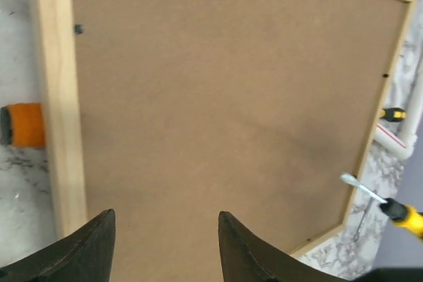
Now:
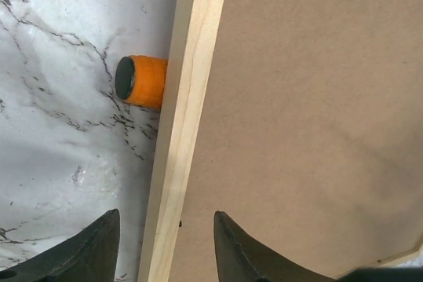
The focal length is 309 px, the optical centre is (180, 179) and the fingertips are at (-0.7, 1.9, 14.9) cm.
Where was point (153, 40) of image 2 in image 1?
[32, 86]
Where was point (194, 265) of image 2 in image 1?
[119, 280]
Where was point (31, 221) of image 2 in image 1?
out of view
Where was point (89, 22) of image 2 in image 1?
out of view
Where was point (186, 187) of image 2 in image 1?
[85, 210]
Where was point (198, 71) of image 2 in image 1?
[67, 108]
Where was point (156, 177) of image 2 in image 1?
[56, 206]
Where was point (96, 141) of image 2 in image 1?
out of view
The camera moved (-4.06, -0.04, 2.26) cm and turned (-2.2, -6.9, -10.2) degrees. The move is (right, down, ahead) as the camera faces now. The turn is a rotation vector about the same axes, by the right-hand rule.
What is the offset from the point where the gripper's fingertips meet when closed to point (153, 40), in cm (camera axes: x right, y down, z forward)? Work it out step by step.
In image 1: (32, 86)
Lens distortion: small
Corrected for the turn = (32, 86) rotated by (2.2, 6.9, 10.2) degrees = (92, 57)
Shift in x = 92 - 153 = -61 px
Pixels from centre = 92 - 180 = -88 px
Depth = (focal length · move right - pixels from centre · move ahead) / shift = (309 · (-4.06) - (-88) · 2.26) / (-61) = (-1254.54 - (-198.88)) / (-61) = -1055.66 / (-61) = 17.3 cm
Right of the camera = (x - centre x) · depth / focal length = (153 - 180) · 17.3 / 309 = -1.5 cm
Down from the camera = (y - centre y) · depth / focal length = (40 - 179) · 17.3 / 309 = -7.8 cm
From the fingertips = (right, down, depth) - fingertips = (-1.5, -7.8, 17.3) - (-0.7, 1.9, 14.9) = (-0.8, -9.7, 2.4) cm
Between the fingers? no
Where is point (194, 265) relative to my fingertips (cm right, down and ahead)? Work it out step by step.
In image 1: (119, 280)
Lens distortion: small
Corrected for the turn = (119, 280) rotated by (2.2, 6.9, 10.2) degrees = (142, 257)
Shift in x = 142 - 194 = -52 px
Pixels from centre = 142 - 180 = -38 px
Depth = (focal length · move right - pixels from centre · move ahead) / shift = (309 · (-4.06) - (-38) · 2.26) / (-52) = (-1254.54 - (-85.88)) / (-52) = -1168.66 / (-52) = 22.5 cm
Right of the camera = (x - centre x) · depth / focal length = (194 - 180) · 22.5 / 309 = 1.0 cm
Down from the camera = (y - centre y) · depth / focal length = (265 - 179) · 22.5 / 309 = 6.3 cm
From the fingertips = (right, down, depth) - fingertips = (1.0, 6.3, 22.5) - (-0.7, 1.9, 14.9) = (1.7, 4.4, 7.6) cm
Between the fingers? no
